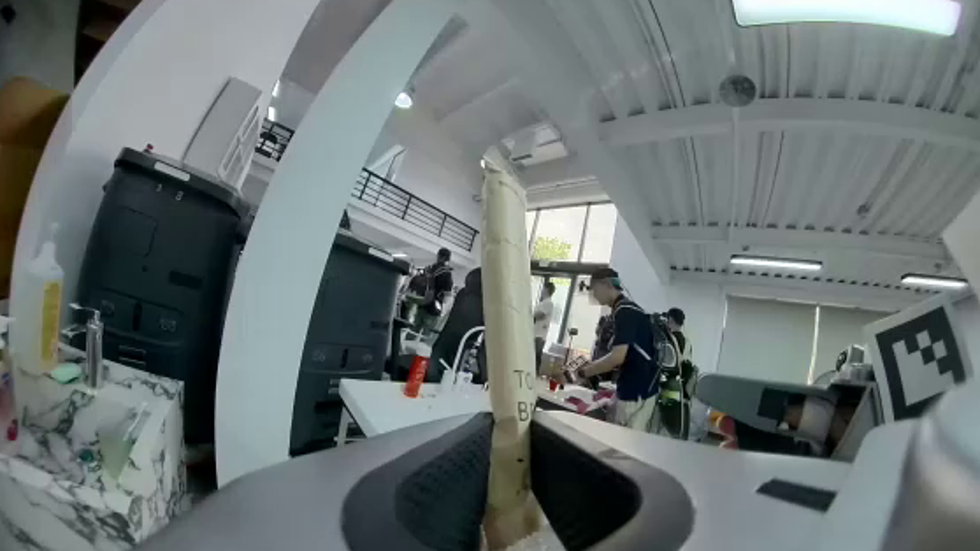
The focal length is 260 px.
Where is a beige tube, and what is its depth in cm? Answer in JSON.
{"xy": [513, 515], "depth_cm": 9.3}
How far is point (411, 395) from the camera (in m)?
0.986
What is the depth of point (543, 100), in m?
1.544
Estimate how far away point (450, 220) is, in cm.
700.8
